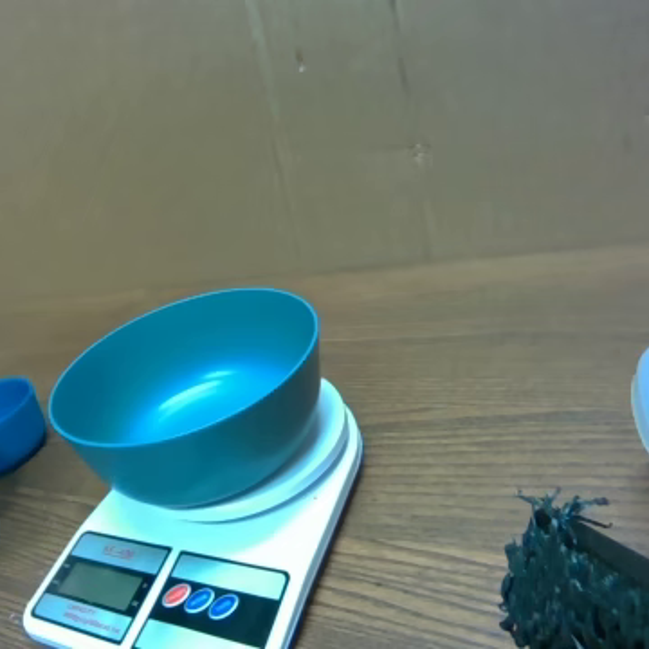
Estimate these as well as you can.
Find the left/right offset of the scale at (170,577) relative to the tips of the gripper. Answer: 0.038 m left
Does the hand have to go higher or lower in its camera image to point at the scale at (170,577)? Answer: Down
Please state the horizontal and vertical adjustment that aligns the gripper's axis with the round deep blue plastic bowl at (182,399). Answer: 0.043 m left and 0.155 m down
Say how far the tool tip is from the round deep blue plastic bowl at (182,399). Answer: 0.331 m
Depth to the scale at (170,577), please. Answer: 0.312 m
